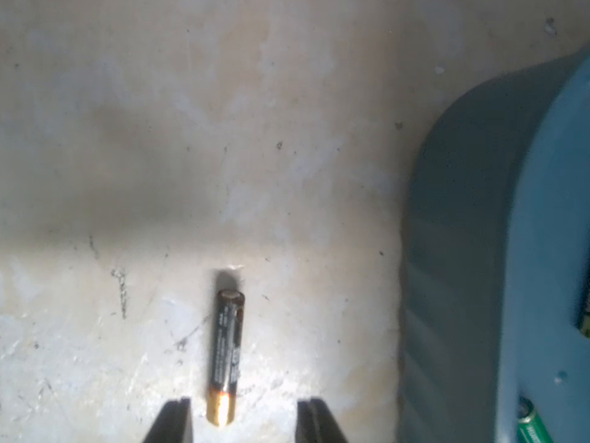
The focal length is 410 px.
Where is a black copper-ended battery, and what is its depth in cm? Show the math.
Location: (227, 352)
Opposite edges: (219, 426), (231, 287)
Apparent size = √((231 - 219)² + (426 - 287)²) = 140 px
Real size ≈ 4.5 cm
Distance = focal length × real size / apparent size = 410 × 4.5 / 140 = 13.2 cm
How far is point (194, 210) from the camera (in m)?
0.141
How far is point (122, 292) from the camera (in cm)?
14.1
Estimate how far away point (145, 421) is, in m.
0.147
